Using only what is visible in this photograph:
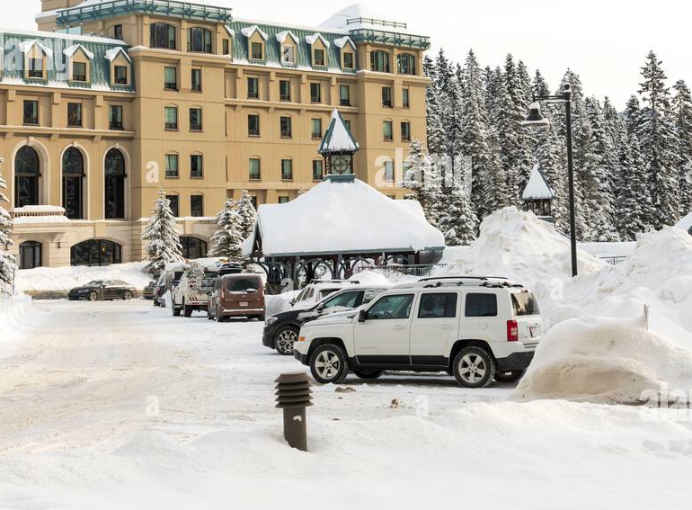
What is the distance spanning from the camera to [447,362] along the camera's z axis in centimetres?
1686

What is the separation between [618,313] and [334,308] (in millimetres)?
7059

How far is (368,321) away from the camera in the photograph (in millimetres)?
17478

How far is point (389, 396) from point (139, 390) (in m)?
4.39

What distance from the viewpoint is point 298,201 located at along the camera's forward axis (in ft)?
132

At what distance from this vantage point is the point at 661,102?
253 ft

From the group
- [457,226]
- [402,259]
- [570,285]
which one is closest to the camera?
[570,285]

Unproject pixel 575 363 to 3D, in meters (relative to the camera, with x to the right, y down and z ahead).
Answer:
(3.38, 1.60, 13.95)

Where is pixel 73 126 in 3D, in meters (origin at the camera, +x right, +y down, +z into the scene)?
(-22.15, -10.51, 79.87)

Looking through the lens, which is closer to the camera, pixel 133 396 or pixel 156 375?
pixel 133 396

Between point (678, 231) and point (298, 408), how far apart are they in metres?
17.4

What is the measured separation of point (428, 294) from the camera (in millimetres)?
17028

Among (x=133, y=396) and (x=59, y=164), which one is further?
(x=59, y=164)

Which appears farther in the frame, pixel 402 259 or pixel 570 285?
pixel 402 259

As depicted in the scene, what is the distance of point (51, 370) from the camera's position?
20983 millimetres

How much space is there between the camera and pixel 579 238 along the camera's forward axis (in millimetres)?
71753

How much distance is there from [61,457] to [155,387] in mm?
9429

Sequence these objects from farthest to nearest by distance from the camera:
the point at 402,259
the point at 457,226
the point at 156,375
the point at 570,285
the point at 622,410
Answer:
the point at 457,226 → the point at 402,259 → the point at 570,285 → the point at 156,375 → the point at 622,410

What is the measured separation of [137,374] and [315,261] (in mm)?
19666

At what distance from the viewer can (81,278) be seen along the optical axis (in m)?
72.7

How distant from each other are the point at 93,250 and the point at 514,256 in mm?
51462

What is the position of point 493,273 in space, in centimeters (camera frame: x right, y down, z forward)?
(537, 69, 3455)

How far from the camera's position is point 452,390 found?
16.2m
